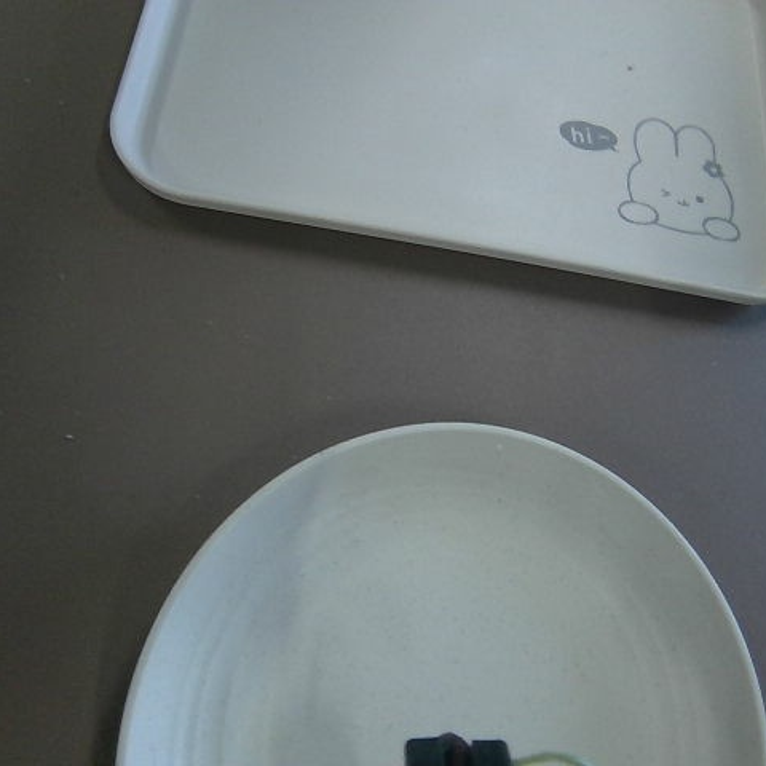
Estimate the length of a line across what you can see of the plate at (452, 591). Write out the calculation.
Real size ≈ 18.0 cm
Edge pixels: (169, 594), (722, 594)
Size in the image = 722 − 169 = 553 px
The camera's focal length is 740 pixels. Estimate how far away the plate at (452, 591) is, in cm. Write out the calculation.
Depth = focal length × real size ÷ size in the image = 740 × 18.0 ÷ 553 = 24.1 cm
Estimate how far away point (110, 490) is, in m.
0.253
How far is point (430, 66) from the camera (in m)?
0.343
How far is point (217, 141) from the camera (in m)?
0.308
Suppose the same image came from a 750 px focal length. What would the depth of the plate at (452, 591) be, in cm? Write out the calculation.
Depth = focal length × real size ÷ size in the image = 750 × 18.0 ÷ 553 = 24.4 cm
